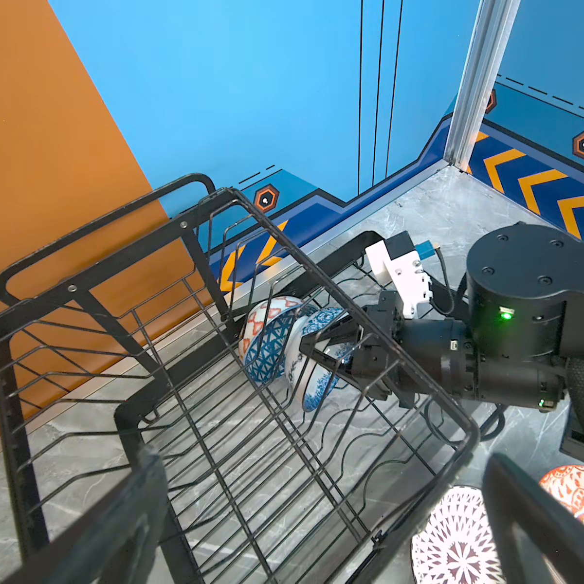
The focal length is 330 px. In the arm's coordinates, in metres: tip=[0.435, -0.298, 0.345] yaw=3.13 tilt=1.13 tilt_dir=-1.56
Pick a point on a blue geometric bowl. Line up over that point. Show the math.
Blue geometric bowl: at (268, 348)
Going straight down, the gripper lands at: (340, 539)
Error right in the image ≈ -0.076 m
Error up in the image ≈ 0.163 m
Image right, in the arm's axes = (cos(yaw), sin(yaw)) = (cos(3.13), sin(3.13)) = (-1.000, 0.012)
Image up, in the arm's axes = (-sin(yaw), cos(yaw)) = (-0.012, -1.000)
Move = error right * image right + error up * image up = -0.076 * (-1.000, 0.012) + 0.163 * (-0.012, -1.000) = (0.074, -0.164) m
Goal = tip + move = (0.435, -0.298) + (0.074, -0.164) = (0.509, -0.462) m
Distance to move = sqrt(0.074^2 + (-0.164)^2) = 0.180 m
Lined up to begin with (within 0.02 m)? 0.180 >= 0.02, so no
